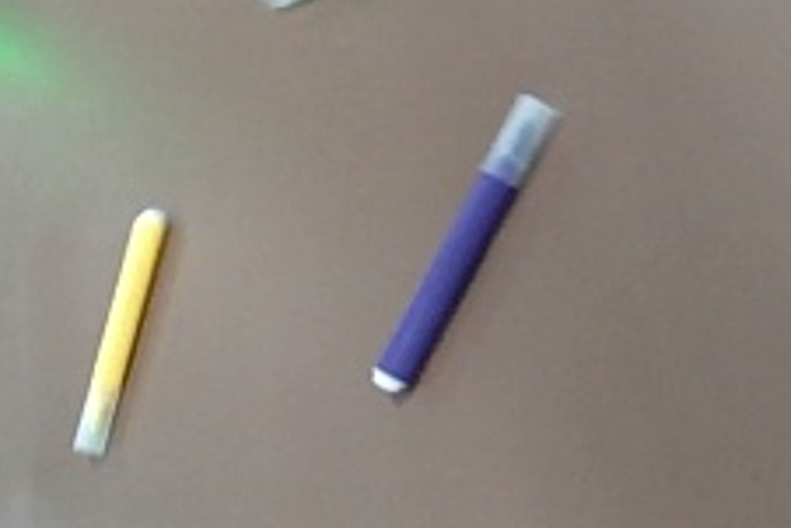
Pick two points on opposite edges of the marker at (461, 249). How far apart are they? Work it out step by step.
Actual span: about 13.1 cm
Edges: (388, 388), (541, 101)
Span in pixels = sqrt((541 - 388)^2 + (388 - 101)^2) = 325 px
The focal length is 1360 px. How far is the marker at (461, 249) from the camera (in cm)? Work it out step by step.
Distance from the camera = focal length * actual span / span in pixels = 1360 * 13.1 / 325 = 54.8 cm
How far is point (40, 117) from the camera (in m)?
0.88
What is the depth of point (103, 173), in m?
0.80
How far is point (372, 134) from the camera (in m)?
0.62
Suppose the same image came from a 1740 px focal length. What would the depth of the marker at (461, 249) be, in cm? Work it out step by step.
Distance from the camera = focal length * actual span / span in pixels = 1740 * 13.1 / 325 = 70.1 cm
